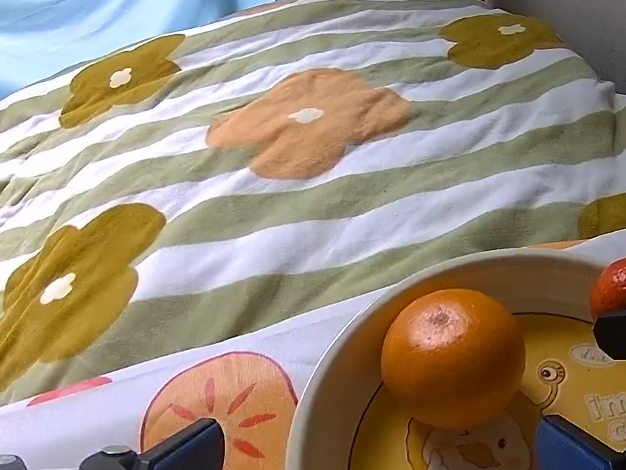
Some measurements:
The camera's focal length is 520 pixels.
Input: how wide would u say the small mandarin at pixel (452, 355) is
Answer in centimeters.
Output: 5.7 centimeters
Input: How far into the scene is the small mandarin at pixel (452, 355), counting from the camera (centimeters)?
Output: 19.8 centimeters
